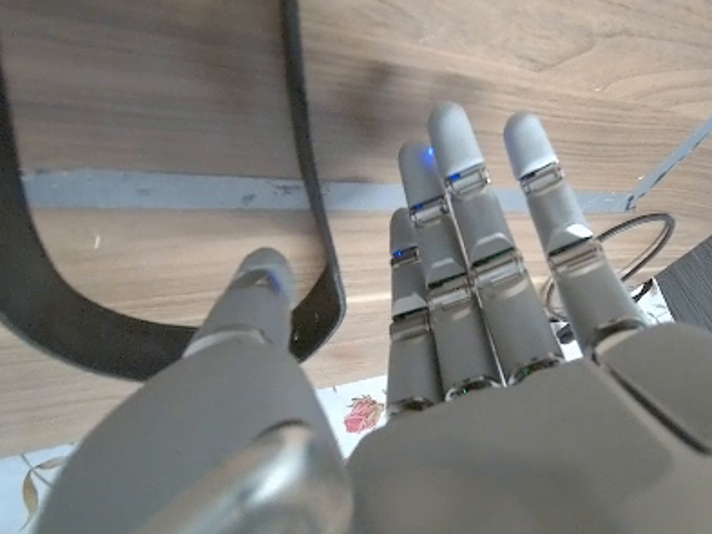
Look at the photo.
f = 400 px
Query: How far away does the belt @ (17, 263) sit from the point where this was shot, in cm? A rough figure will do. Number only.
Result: 16
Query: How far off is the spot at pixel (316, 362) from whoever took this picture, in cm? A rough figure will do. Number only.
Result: 37
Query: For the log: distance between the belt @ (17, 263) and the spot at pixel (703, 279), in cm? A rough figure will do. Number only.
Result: 183
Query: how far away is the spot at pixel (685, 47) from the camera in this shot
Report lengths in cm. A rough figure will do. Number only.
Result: 18
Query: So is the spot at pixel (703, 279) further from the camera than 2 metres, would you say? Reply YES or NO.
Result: NO
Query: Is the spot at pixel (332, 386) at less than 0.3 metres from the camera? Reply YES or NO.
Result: NO
